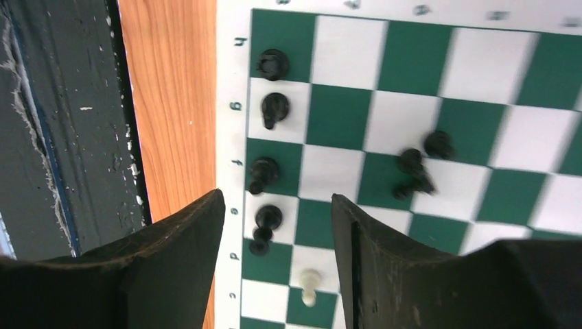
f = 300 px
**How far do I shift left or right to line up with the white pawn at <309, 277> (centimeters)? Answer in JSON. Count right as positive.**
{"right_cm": 2.1}

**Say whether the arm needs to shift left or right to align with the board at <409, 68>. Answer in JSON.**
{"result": "right"}

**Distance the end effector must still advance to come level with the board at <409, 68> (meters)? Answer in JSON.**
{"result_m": 0.064}

